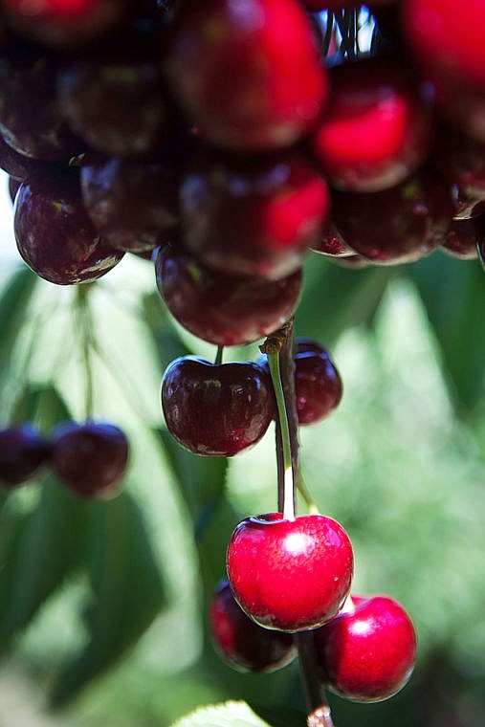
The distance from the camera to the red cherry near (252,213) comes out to eighteen centimetres.
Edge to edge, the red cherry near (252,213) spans two centimetres.
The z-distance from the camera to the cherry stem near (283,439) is twenty-five centimetres.
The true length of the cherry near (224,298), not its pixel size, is two centimetres.
